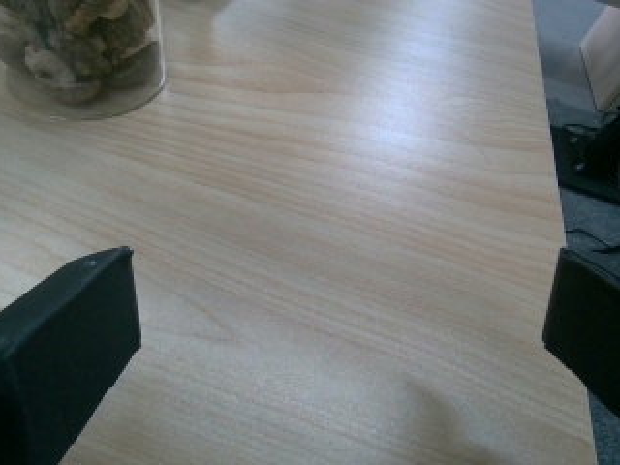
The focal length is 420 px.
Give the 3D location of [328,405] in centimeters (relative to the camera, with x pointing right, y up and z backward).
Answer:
(0.5, -4.5, -11.0)

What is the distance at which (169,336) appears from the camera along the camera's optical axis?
0.375ft

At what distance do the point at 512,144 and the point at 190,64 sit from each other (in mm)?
151

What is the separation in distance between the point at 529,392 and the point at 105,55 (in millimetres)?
175

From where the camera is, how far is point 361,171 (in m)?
0.166

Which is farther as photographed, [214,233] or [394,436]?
[214,233]

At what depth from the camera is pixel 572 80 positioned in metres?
1.765

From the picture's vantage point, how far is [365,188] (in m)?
0.160

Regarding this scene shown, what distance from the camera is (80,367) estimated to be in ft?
0.210

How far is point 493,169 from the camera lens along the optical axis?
0.590ft

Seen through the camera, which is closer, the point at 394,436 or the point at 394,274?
the point at 394,436

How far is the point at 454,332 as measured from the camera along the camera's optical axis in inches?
5.09

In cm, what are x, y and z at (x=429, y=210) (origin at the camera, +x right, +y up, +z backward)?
(4.5, 0.8, -15.9)

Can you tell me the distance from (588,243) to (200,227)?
133.3 centimetres

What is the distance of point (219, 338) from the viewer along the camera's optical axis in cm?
11.6

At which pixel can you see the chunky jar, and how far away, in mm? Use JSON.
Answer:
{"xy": [70, 49], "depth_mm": 140}

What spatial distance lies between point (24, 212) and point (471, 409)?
14.5cm

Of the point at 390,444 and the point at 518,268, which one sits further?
the point at 518,268
